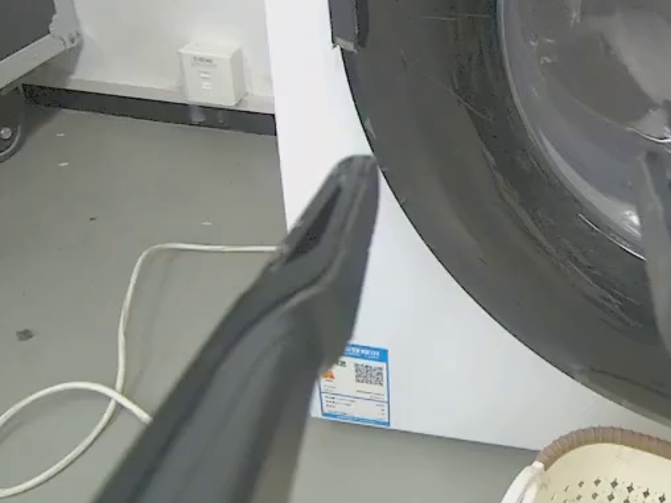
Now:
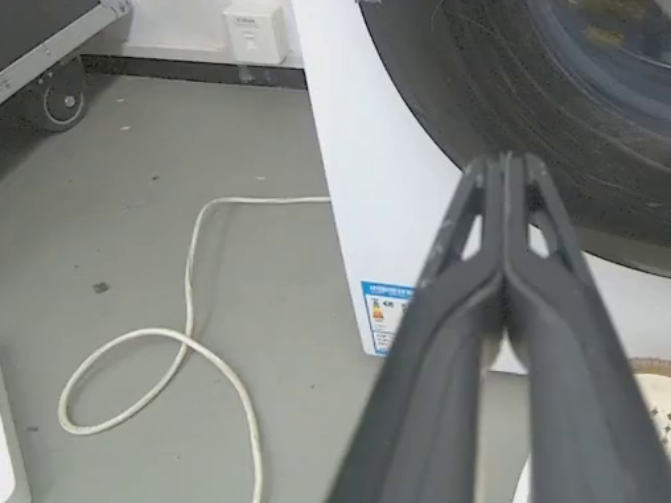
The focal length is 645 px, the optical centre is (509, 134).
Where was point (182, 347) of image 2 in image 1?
[111, 404]
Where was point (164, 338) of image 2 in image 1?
[91, 393]
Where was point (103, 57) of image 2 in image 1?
[46, 89]
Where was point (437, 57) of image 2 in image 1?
[415, 112]
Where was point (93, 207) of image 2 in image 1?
[21, 247]
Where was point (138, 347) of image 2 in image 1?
[61, 402]
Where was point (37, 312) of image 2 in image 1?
out of view
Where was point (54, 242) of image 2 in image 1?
out of view
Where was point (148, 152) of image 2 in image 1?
[86, 191]
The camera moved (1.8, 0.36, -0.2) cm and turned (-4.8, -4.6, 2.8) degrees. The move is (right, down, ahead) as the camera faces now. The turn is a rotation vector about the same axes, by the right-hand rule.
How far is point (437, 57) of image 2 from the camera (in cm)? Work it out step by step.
Same point in image 1: (415, 112)
Lens distortion: small
With the camera's turn undone = (415, 112) rotated by (4.8, 4.6, -2.8) degrees = (465, 61)
Disparity in x = 465 - 437 = 28 px
Pixels from centre = 465 - 509 = -44 px
Depth = (focal length × move right - pixels from centre × move ahead) / disparity = (645 × 1.8 - (-44) × (-0.2)) / 28 = (1161 - 8.8) / 28 = 1152.2 / 28 = 41.1 cm
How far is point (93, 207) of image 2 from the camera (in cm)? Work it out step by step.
Same point in image 1: (21, 247)
Lens distortion: too large to triangulate
Depth ≈ 92.4 cm
